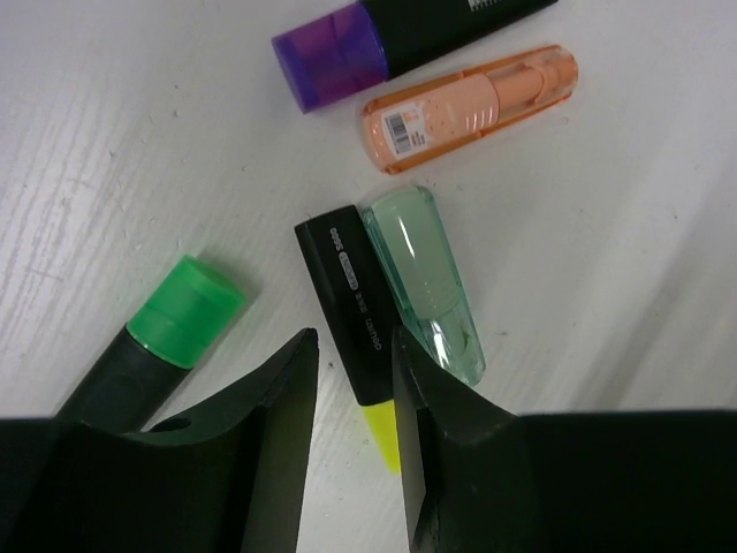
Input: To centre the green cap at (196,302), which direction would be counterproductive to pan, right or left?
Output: right
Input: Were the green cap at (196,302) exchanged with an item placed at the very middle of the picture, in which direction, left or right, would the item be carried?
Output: left
